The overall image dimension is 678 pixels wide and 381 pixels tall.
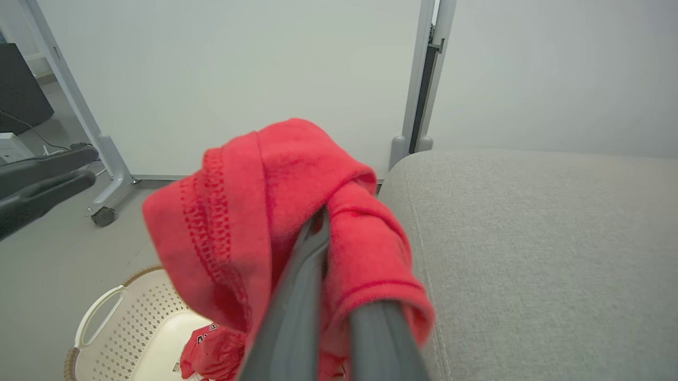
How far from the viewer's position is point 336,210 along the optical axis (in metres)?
0.087

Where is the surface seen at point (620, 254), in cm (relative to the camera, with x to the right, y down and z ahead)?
(29.8, 7.0, 25.4)

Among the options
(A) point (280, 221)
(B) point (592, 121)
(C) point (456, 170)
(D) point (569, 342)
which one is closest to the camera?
(A) point (280, 221)

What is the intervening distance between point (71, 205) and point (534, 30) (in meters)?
1.515

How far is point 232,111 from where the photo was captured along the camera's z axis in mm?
746

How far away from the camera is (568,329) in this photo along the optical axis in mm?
204

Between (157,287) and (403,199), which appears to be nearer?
(403,199)

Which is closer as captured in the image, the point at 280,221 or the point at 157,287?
the point at 280,221

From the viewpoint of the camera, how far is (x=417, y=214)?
1.174ft

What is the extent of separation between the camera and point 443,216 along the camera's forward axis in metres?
0.333

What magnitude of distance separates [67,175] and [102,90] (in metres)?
0.809

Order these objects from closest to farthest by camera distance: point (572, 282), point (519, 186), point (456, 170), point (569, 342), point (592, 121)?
point (569, 342) < point (572, 282) < point (519, 186) < point (456, 170) < point (592, 121)

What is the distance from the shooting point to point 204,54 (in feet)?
2.153

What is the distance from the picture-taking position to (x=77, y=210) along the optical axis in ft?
2.847

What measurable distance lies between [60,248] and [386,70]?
1.076 m

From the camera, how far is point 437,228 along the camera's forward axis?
321mm

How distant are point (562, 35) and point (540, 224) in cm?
57.7

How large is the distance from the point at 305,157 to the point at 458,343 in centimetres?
22.5

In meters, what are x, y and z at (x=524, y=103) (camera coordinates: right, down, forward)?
(0.511, -0.231, 0.690)

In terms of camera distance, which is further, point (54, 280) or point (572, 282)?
point (54, 280)

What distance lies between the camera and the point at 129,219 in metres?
0.828

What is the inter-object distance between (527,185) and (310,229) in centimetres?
39.1

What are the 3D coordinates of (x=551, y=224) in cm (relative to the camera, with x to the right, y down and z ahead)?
(25.1, 4.3, 29.5)
